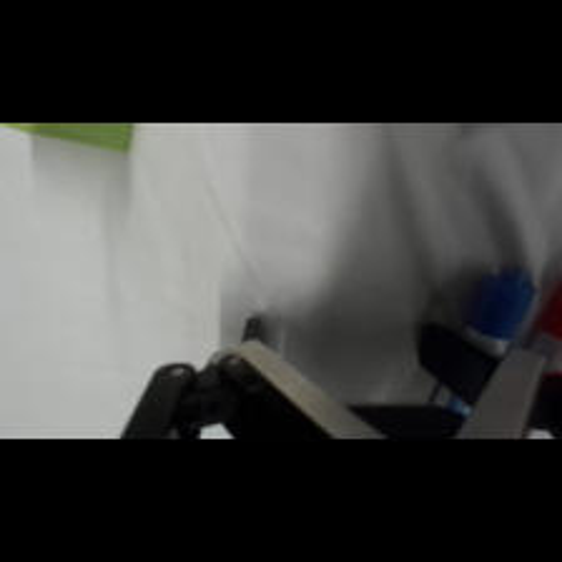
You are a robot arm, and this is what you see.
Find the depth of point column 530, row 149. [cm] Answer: Approximately 12.1cm.
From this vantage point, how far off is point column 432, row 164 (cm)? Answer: 12.8cm, roughly.
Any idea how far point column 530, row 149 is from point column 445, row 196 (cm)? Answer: 3.4cm
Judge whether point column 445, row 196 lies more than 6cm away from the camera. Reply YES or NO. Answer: YES
